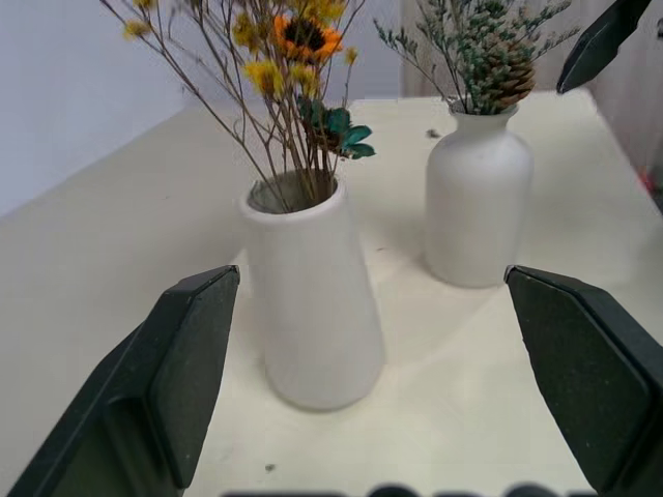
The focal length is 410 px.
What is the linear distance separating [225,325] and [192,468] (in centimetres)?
3.0

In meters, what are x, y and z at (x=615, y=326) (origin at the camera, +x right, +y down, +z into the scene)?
(0.048, 0.013, 0.068)

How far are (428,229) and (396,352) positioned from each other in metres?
0.101

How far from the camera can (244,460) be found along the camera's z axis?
24.2cm

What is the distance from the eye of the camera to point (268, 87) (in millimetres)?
189

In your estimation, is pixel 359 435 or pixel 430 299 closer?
pixel 359 435

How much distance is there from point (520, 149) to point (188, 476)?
279mm

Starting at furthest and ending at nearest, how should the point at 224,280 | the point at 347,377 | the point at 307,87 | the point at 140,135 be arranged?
the point at 140,135, the point at 347,377, the point at 307,87, the point at 224,280

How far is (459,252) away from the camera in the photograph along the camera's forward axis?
311mm

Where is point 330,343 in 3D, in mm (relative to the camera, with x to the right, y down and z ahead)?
(0, 52, 234)

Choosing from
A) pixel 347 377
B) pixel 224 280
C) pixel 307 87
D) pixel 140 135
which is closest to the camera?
pixel 224 280

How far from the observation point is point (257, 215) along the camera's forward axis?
0.197 metres

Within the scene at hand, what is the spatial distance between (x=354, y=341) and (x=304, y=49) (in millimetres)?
160

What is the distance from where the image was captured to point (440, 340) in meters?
0.293

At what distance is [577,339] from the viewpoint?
2.93 inches

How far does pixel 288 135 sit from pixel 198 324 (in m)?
0.148

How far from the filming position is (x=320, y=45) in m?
0.188

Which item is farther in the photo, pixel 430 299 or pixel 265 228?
pixel 430 299

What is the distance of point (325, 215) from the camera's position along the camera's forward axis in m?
0.201

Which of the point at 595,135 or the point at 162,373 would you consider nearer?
the point at 162,373

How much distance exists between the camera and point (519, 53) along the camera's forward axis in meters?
0.225

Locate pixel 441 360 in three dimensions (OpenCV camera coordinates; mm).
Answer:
(76, 75, 279)
